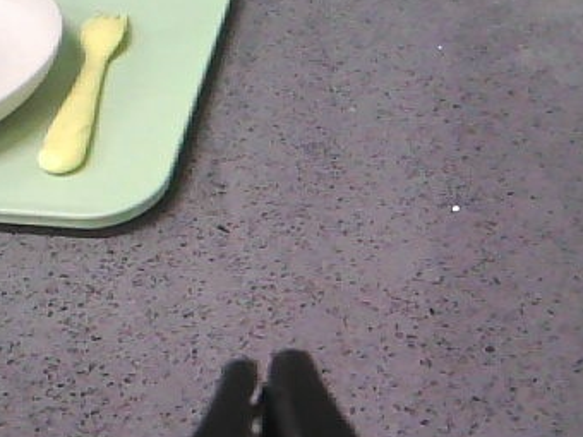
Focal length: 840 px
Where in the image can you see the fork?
(83, 96)
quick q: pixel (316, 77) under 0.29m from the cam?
No
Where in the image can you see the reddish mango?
Not in the image
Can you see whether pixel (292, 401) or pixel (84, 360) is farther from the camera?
Pixel (84, 360)
